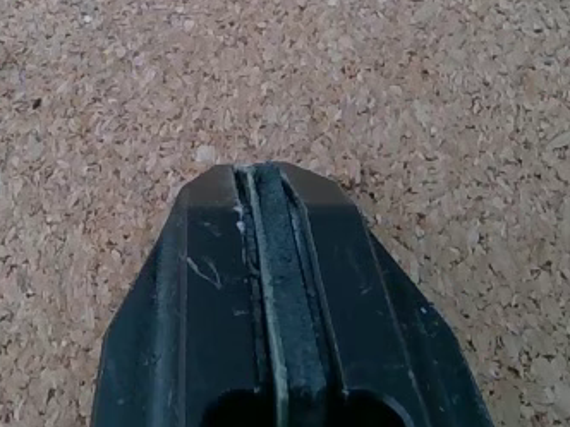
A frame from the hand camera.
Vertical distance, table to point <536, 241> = 0.000 metres
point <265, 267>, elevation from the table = 0.029 metres
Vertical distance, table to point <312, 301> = 0.031 metres
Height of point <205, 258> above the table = 0.028 metres
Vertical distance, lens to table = 0.099 metres
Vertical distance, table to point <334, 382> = 0.035 metres
